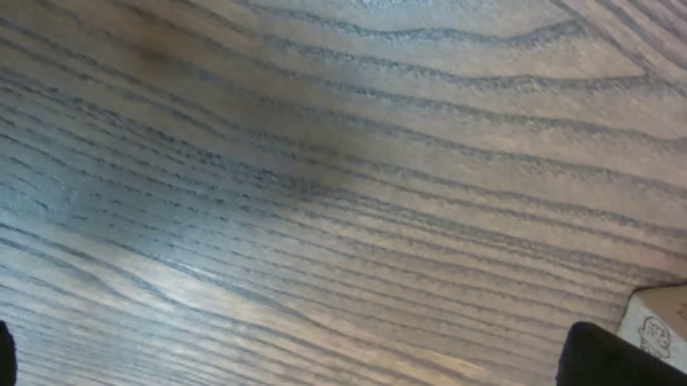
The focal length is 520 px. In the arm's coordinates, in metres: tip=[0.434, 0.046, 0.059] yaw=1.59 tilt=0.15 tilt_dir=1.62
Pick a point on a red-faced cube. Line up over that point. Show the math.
Red-faced cube: at (682, 324)
Spot straight below the gripper: (242, 181)
Error right in the image: about 0.153 m
Error up in the image: about -0.058 m
Image right, in the arm's axes = (cos(yaw), sin(yaw)) = (cos(1.59), sin(1.59)) = (-0.019, 1.000)
Image up, in the arm's axes = (-sin(yaw), cos(yaw)) = (-1.000, -0.019)
Move = error right * image right + error up * image up = 0.153 * (-0.019, 1.000) + (-0.058) * (-1.000, -0.019) = (0.055, 0.154) m
Goal = tip + move = (0.434, 0.046) + (0.055, 0.154) = (0.489, 0.200) m
Length of the move = sqrt(0.055^2 + 0.154^2) = 0.164 m
Lined up already (within 0.02 m)? 0.164 >= 0.02, so no
